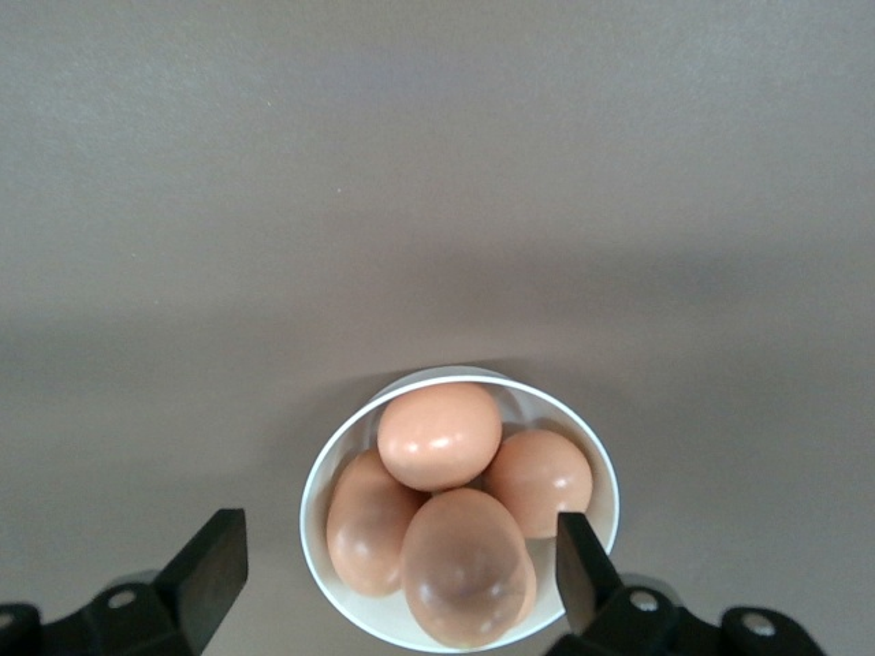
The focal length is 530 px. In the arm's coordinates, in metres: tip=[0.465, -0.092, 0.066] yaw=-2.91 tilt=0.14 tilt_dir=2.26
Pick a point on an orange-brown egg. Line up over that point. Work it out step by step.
Orange-brown egg: at (372, 509)
Where the gripper would land: (405, 485)
Error right in the image ≈ -0.012 m
Error up in the image ≈ -0.011 m
Image right, in the arm's axes = (cos(yaw), sin(yaw)) = (cos(-2.91), sin(-2.91)) = (-0.973, -0.230)
Image up, in the arm's axes = (-sin(yaw), cos(yaw)) = (0.230, -0.973)
Move = error right * image right + error up * image up = -0.012 * (-0.973, -0.230) + (-0.011) * (0.230, -0.973) = (0.009, 0.013) m
New position = tip + move = (0.465, -0.092) + (0.009, 0.013) = (0.474, -0.079) m
Length of the move = sqrt(0.009^2 + 0.013^2) = 0.016 m
Lined up before the move (within 0.02 m)? 0.016 < 0.02, so yes
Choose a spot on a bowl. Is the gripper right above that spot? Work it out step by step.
Bowl: at (527, 406)
Where the gripper would land: (405, 485)
Error right in the image ≈ 0.049 m
Error up in the image ≈ 0.017 m
Image right, in the arm's axes = (cos(yaw), sin(yaw)) = (cos(-2.91), sin(-2.91)) = (-0.973, -0.230)
Image up, in the arm's axes = (-sin(yaw), cos(yaw)) = (0.230, -0.973)
Move = error right * image right + error up * image up = 0.049 * (-0.973, -0.230) + 0.017 * (0.230, -0.973) = (-0.044, -0.028) m
New position = tip + move = (0.465, -0.092) + (-0.044, -0.028) = (0.421, -0.120) m
Length of the move = sqrt((-0.044)^2 + (-0.028)^2) = 0.052 m
Lined up (within 0.02 m)? 0.052 >= 0.02, so no
